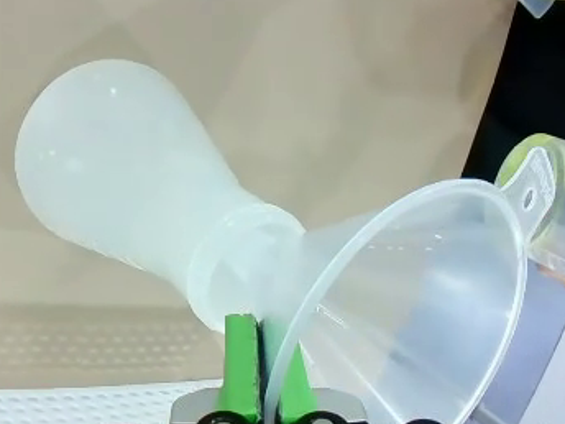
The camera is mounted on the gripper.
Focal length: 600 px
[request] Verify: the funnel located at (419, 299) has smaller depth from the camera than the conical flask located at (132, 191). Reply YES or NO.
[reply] YES.
